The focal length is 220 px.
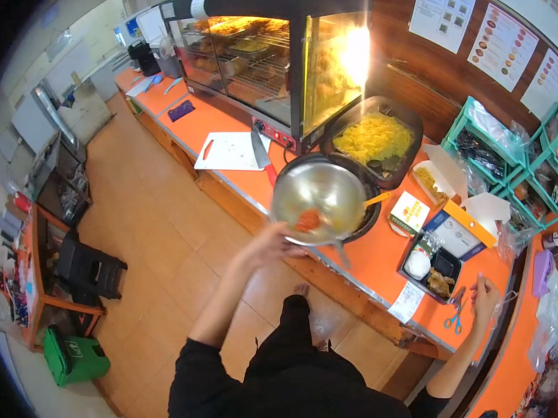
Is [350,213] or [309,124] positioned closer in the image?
[350,213]

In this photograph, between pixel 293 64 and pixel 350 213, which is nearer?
pixel 350 213

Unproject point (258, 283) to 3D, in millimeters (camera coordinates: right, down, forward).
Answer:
(-136, 474, 1343)

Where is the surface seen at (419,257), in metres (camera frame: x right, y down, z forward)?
(0.433, 0.151, 0.564)

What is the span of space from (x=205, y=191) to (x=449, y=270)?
1.56 m

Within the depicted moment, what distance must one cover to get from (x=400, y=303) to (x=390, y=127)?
0.67 meters

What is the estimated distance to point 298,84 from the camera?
52.9 cm

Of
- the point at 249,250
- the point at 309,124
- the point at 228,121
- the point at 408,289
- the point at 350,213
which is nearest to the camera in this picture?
the point at 249,250

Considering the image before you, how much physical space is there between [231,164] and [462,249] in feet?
2.92

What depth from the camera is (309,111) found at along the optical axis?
641mm

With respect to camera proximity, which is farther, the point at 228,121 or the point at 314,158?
the point at 228,121

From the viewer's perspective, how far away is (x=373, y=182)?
27.25 inches

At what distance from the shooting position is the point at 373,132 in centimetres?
77.9

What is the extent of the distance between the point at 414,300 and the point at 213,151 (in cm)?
93.5

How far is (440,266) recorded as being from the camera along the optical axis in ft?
1.99

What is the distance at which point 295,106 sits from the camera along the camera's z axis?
60.4 centimetres

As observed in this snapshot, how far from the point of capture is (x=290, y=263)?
1.29m

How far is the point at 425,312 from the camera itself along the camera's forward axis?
0.53 metres

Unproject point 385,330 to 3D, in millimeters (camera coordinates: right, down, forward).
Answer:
(615, 729, 1042)

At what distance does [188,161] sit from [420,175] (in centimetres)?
136.0

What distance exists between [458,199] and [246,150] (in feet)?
2.84

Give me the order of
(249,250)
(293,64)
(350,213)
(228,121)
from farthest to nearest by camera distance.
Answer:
(228,121) > (293,64) > (350,213) > (249,250)

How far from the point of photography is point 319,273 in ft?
4.07
